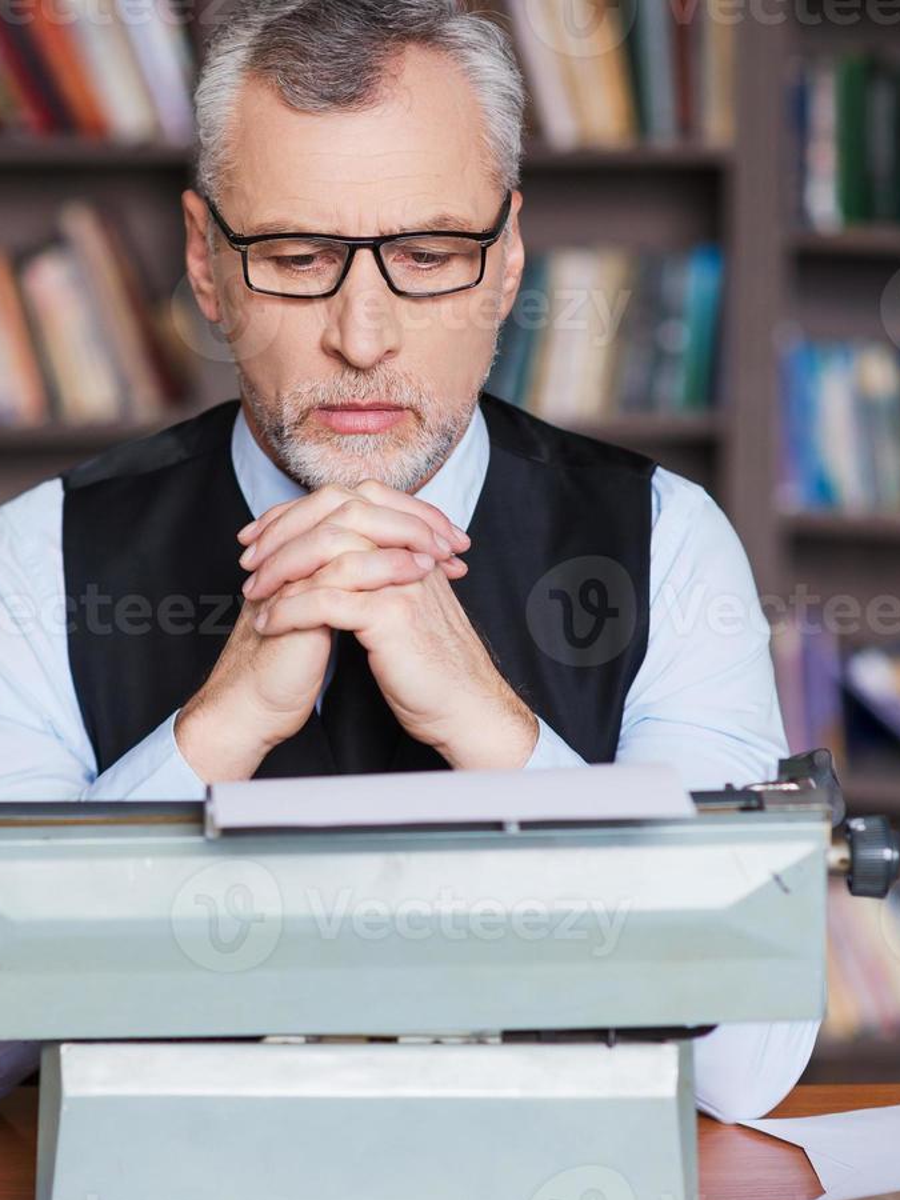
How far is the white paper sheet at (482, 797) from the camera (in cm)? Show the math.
Endpoints: (206, 806), (691, 790)
True size ≈ 20.2 cm
Size in pixels = sqrt((691 - 206)^2 + (806 - 790)^2) = 485 px
Focal length ≈ 5260 px
Distance = focal length * true size / size in pixels = 5260 * 20.2 / 485 = 219.1 cm
